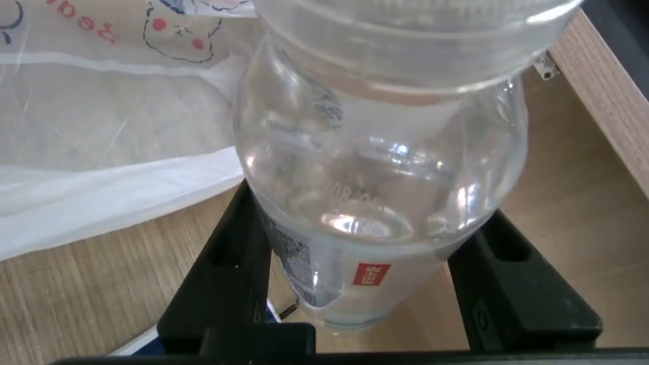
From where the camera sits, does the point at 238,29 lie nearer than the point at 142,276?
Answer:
no
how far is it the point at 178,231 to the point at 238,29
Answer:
The point at 178,231 and the point at 238,29 sit about 217 mm from each other.
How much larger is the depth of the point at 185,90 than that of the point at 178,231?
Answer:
The offset in depth of the point at 185,90 relative to the point at 178,231 is 50 mm.
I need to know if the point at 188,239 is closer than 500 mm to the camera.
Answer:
yes
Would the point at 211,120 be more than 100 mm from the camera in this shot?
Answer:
yes
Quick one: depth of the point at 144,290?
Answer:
The point at 144,290 has a depth from the camera of 208 mm.
